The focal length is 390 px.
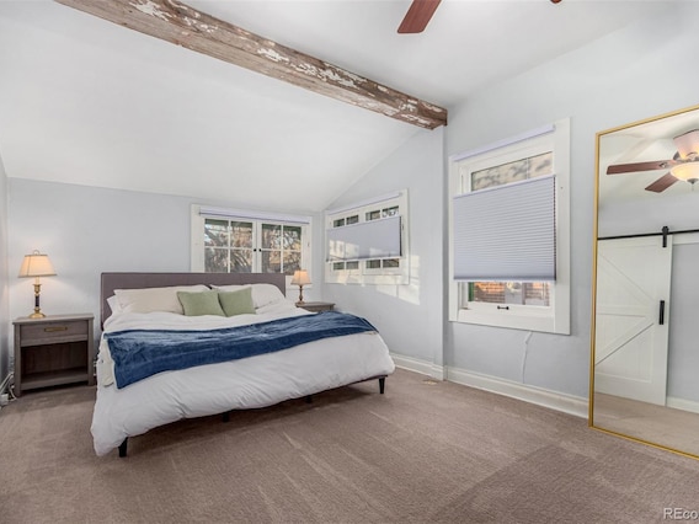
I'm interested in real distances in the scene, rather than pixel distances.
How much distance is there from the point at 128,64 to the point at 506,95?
2.98 m

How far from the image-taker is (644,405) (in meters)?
2.39

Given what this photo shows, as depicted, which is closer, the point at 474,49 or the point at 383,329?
the point at 474,49

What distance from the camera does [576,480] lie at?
1.91m

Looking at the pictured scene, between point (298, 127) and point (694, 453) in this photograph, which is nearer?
point (694, 453)

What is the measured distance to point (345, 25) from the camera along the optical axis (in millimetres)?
2539

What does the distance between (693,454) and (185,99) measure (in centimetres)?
423

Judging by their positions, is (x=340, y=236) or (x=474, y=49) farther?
(x=340, y=236)

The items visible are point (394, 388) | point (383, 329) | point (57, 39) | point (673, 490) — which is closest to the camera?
point (673, 490)

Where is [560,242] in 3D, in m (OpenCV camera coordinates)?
(1.58, -0.14, 2.90)

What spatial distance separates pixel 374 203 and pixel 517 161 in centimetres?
186

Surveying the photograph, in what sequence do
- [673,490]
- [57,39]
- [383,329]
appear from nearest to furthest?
[673,490]
[57,39]
[383,329]

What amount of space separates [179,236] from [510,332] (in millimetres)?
3717

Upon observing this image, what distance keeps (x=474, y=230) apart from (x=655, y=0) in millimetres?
1878

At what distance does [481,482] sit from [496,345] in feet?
5.33

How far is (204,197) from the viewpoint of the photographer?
15.5 feet

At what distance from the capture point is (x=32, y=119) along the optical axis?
3154 mm

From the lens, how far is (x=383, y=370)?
3.21 metres

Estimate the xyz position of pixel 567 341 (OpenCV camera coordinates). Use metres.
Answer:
(1.61, 0.58, 2.86)

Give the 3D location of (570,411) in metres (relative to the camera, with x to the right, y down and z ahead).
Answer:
(1.59, 1.08, 2.80)

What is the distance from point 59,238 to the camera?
12.7ft

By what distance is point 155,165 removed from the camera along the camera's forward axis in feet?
13.2

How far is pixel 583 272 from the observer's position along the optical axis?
278 cm
